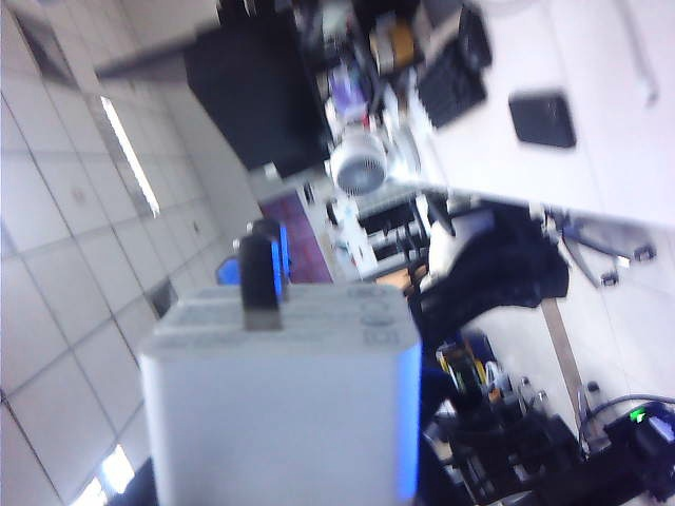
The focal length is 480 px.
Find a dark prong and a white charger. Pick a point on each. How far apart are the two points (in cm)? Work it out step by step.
Dark prong: at (259, 276), depth ≈ 9.3 cm
White charger: at (280, 406), depth ≈ 7.9 cm
Gap in the image plane ≈ 2.1 cm
Depth gap = 9.3 − 7.9 = 1.4 cm
Total distance = √(gap in the image plane² + depth gap²) = √(2.1² + 1.4²) = 2.5 cm
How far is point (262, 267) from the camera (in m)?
0.093
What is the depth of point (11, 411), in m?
2.271
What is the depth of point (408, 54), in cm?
104.7
